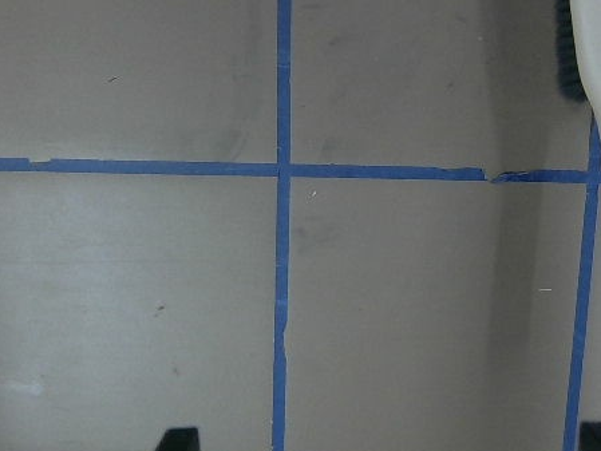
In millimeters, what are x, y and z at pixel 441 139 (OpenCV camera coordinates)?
(107, -65, 464)

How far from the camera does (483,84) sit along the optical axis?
17.92 inches

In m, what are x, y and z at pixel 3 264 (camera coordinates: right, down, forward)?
(-0.228, 0.030, 0.494)

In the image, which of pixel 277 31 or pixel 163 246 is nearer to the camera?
pixel 277 31

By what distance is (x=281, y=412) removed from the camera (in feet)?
1.662

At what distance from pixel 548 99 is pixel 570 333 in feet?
0.616

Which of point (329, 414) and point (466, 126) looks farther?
point (329, 414)

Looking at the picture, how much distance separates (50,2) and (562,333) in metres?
0.465

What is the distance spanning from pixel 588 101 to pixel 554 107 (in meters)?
0.026

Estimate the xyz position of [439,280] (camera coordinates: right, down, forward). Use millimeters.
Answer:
(110, 43, 482)

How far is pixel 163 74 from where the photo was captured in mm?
464

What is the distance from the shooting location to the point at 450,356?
1.617 feet

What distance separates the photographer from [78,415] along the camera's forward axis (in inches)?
20.23

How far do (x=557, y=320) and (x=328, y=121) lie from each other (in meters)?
0.242

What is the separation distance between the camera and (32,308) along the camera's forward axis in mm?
500

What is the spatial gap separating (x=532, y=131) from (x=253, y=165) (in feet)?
0.702

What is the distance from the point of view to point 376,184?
18.56 inches

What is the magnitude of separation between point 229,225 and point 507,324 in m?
0.234

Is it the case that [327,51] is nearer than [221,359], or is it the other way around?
[327,51]

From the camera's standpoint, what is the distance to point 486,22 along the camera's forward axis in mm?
447

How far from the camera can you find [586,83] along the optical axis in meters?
0.405
